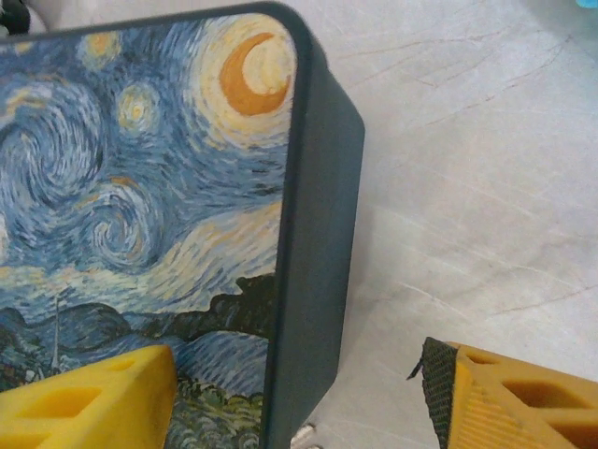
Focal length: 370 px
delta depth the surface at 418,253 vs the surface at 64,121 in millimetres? Approximately 36mm.
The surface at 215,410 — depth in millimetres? Approximately 89mm.
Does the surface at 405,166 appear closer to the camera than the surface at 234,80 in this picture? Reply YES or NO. NO.
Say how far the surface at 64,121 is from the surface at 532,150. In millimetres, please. Approximately 155mm.
